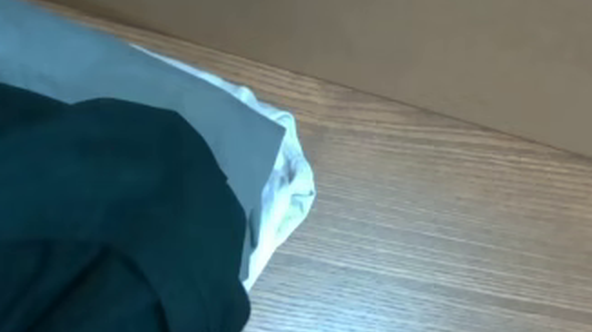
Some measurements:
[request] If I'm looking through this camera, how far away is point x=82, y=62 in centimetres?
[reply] Estimated at 38.2 cm.
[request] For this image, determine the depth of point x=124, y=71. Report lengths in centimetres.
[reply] Point x=124, y=71 sits about 38.9 cm away.
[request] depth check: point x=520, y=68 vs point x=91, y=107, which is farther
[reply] Point x=520, y=68, by depth.
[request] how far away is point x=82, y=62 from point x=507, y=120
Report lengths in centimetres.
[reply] Looks like 36.5 cm.
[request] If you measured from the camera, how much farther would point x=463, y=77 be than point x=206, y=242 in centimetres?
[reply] Approximately 16.8 cm.
